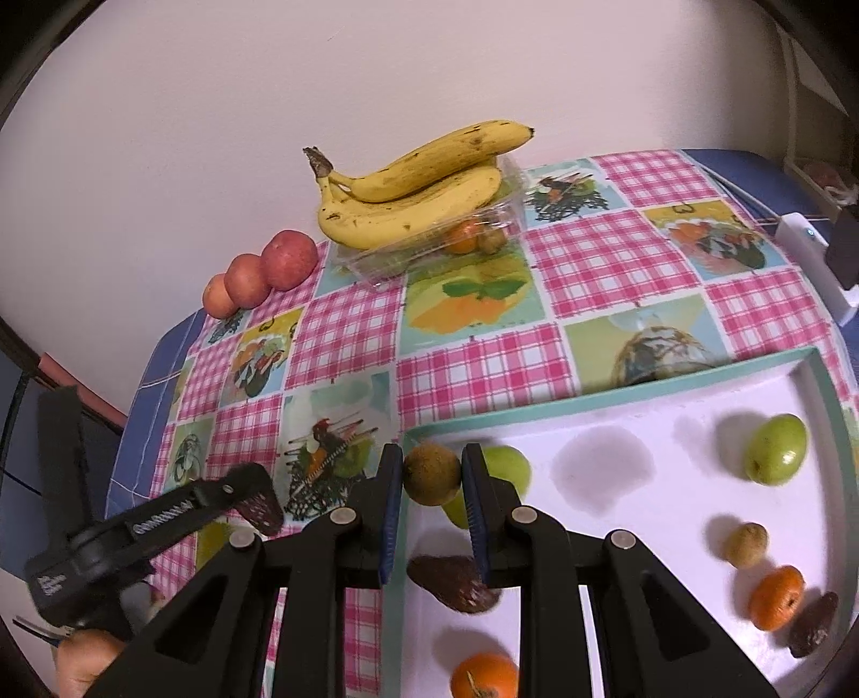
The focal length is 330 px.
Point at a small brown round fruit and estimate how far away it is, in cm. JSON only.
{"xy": [430, 466], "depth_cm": 11.7}
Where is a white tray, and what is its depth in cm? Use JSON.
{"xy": [637, 459], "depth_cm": 15.5}
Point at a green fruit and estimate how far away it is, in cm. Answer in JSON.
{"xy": [505, 464], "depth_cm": 15.6}
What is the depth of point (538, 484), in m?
0.17
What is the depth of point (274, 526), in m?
0.19
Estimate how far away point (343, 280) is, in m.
0.37
